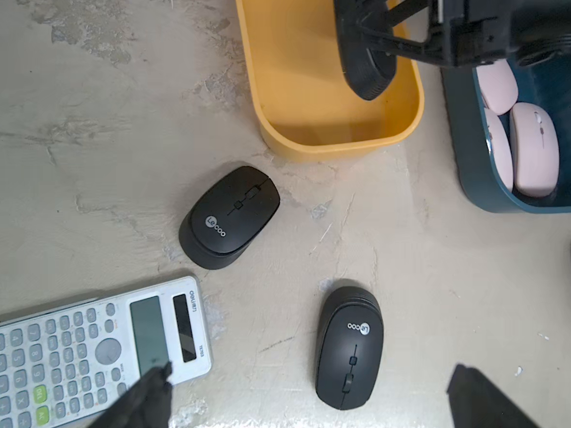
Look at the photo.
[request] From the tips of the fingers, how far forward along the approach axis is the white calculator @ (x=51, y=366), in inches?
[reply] 4
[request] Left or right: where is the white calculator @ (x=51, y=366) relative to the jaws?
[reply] left
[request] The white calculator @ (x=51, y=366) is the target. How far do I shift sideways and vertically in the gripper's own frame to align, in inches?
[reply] left by 8, then down by 5
